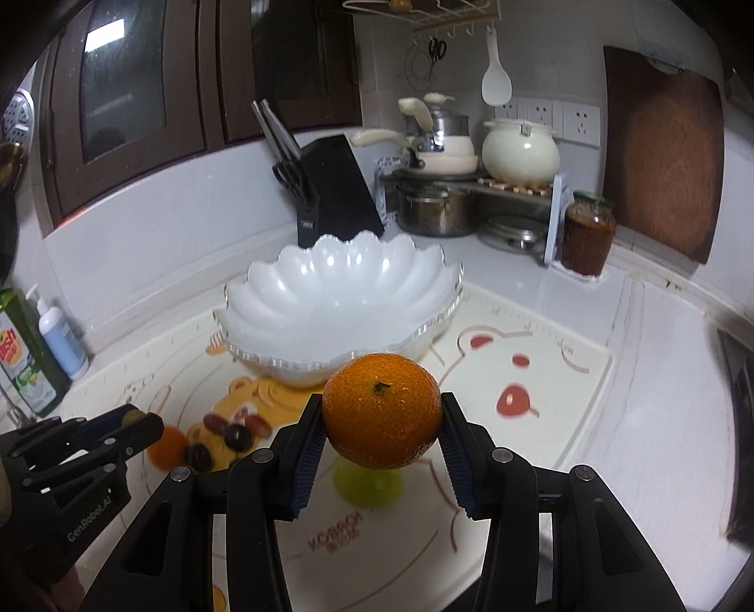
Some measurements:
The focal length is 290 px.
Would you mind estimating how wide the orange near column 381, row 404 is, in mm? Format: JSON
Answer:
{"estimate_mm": 42}
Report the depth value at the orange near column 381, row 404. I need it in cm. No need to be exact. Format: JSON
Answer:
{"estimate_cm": 9}
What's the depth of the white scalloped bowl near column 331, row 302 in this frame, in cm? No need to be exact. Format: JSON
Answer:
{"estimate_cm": 40}
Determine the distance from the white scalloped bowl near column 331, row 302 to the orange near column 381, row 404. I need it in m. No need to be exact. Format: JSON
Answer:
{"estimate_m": 0.32}
